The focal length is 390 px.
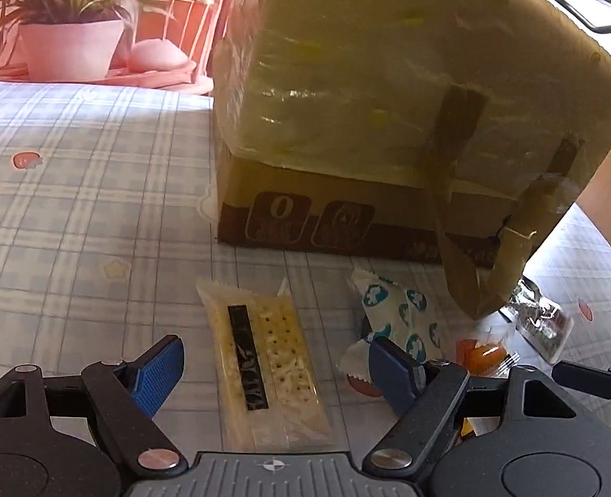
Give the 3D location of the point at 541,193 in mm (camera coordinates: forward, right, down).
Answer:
(263, 182, -42)

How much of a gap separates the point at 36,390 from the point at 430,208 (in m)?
0.241

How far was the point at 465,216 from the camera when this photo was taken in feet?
0.886

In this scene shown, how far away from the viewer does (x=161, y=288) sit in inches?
8.78

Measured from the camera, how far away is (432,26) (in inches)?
6.42

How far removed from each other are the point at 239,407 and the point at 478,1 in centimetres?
22.7

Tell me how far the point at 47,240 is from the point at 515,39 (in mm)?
305

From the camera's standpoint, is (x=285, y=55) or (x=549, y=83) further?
(x=549, y=83)

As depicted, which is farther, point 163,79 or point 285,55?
point 163,79

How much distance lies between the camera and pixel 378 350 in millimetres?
129

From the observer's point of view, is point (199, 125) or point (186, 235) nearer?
point (186, 235)

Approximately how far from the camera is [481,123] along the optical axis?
8.25 inches

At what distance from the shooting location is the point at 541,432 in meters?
0.062

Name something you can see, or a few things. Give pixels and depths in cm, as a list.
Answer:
- potted plant (70, 14): 35.3 cm
- long cracker packet (263, 362): 19.0 cm
- table (17, 220): 21.8 cm
- tall yellow tote bag (365, 50): 17.1 cm

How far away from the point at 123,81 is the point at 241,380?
17.84 inches

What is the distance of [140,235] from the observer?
245mm

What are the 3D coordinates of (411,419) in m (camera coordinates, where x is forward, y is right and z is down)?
(0.074, 0.022, 0.035)

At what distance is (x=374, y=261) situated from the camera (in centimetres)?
29.2
